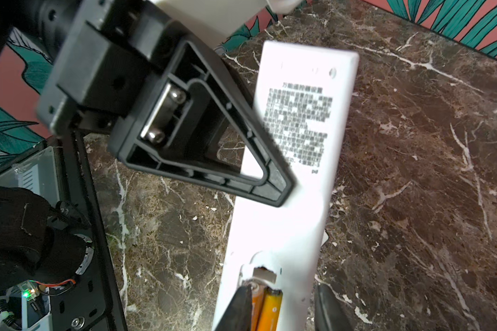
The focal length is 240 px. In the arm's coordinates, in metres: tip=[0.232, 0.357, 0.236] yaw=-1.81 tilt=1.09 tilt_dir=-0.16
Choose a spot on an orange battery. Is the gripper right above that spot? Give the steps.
Orange battery: pixel (266, 328)
Spot straight below the gripper: (286, 305)
Error right in the image ~ -0.010 m
Error up in the image ~ -0.009 m
Image right, in the arm's axes = (cos(yaw), sin(yaw)) = (cos(-1.81), sin(-1.81)) = (-0.237, -0.972)
Image up, in the arm's axes = (-sin(yaw), cos(yaw)) = (0.972, -0.237)
Move = error right * image right + error up * image up = -0.010 * (-0.237, -0.972) + (-0.009) * (0.972, -0.237) = (-0.006, 0.012) m
Goal = tip + move = (0.232, 0.357) + (-0.006, 0.012) = (0.226, 0.369) m
Length of the move = sqrt((-0.006)**2 + 0.012**2) = 0.013 m
Lined up (within 0.02 m)? 0.013 < 0.02, so yes
